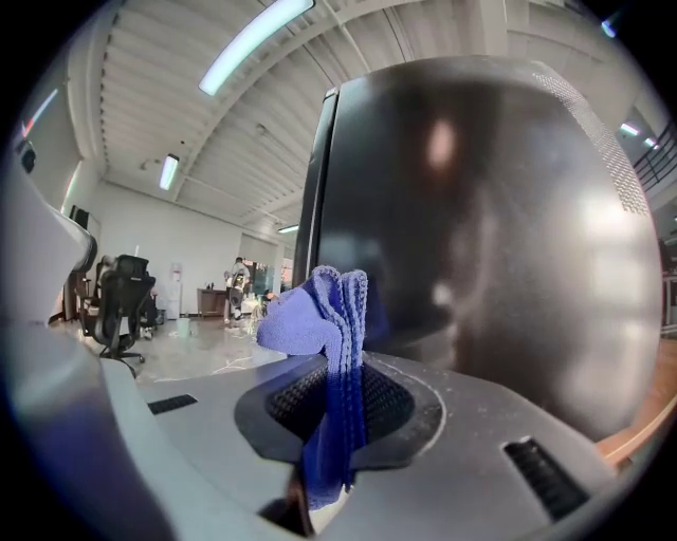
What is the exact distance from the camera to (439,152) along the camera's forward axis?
0.086 meters

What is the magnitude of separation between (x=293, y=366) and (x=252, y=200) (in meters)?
4.090

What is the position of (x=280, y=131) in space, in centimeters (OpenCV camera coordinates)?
(-81.9, -186.3, 161.8)

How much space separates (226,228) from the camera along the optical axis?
12.635 ft

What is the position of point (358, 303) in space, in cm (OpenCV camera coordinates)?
(0.9, 1.8, 9.2)

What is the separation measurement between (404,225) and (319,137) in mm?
153

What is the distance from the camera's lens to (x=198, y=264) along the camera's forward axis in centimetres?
330.5

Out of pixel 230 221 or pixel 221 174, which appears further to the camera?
pixel 230 221

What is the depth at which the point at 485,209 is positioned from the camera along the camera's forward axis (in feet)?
0.236

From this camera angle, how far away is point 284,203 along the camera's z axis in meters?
3.206

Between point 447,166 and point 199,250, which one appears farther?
point 199,250

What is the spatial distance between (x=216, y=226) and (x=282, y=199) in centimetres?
221.1

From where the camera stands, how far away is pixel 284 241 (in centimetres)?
500.1

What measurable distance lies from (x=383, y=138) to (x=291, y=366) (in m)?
0.174

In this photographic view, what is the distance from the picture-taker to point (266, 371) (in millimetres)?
66

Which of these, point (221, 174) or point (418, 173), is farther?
point (221, 174)

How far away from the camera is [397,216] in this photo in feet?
0.323

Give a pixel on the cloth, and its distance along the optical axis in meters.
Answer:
(324,348), 0.086 meters
